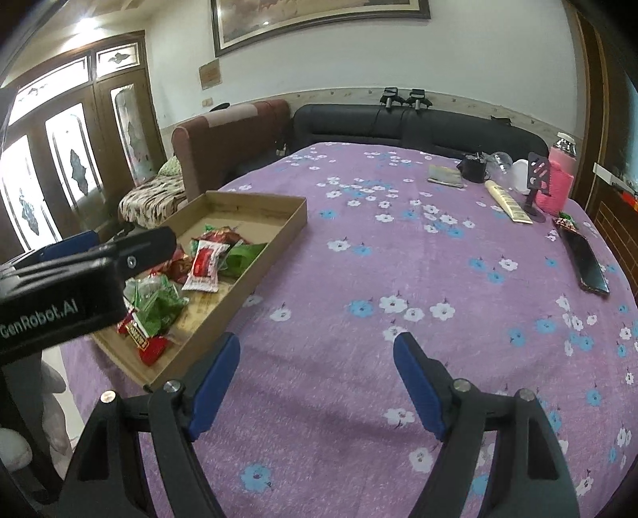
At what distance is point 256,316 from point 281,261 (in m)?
0.083

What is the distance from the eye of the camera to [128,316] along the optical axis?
20.6 cm

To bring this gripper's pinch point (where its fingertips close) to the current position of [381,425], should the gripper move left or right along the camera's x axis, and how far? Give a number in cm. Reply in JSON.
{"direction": "right", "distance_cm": 4.3}

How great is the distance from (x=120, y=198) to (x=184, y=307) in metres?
3.152

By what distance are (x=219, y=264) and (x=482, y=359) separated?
275 mm

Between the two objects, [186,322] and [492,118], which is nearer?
[186,322]

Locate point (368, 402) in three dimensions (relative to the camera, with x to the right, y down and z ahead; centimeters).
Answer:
(3.7, 9.5, 15.5)

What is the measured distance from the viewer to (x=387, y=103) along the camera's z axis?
123.6 centimetres

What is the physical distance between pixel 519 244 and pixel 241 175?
1.381 metres

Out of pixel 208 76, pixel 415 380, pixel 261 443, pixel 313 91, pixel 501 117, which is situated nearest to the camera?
pixel 415 380

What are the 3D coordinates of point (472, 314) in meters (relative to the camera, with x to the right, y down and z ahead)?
(0.152, 0.043, 0.203)

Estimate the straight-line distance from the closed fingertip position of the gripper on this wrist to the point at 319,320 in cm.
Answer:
8.9

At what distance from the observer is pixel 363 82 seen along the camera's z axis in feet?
4.348

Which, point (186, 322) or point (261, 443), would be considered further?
point (186, 322)

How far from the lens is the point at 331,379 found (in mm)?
172

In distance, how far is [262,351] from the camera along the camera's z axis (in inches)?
7.68

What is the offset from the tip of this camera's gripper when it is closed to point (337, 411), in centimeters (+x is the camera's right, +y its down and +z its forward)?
(1.3, 6.3, 2.3)

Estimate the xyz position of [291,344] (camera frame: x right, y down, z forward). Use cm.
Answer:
(-2.2, 6.3, 19.9)

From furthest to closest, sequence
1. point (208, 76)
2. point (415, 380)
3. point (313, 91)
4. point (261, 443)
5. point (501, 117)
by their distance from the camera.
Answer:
1. point (208, 76)
2. point (313, 91)
3. point (501, 117)
4. point (261, 443)
5. point (415, 380)

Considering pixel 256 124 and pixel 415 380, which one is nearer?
pixel 415 380

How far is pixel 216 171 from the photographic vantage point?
1304 millimetres

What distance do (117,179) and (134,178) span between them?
0.874 ft

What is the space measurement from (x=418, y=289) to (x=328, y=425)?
0.158 metres

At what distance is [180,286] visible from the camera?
0.245 metres

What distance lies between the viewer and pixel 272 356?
0.629ft

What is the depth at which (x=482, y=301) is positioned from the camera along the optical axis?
0.212 meters

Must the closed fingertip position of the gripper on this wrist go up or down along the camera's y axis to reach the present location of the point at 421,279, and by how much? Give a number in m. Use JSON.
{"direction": "up", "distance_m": 0.027}
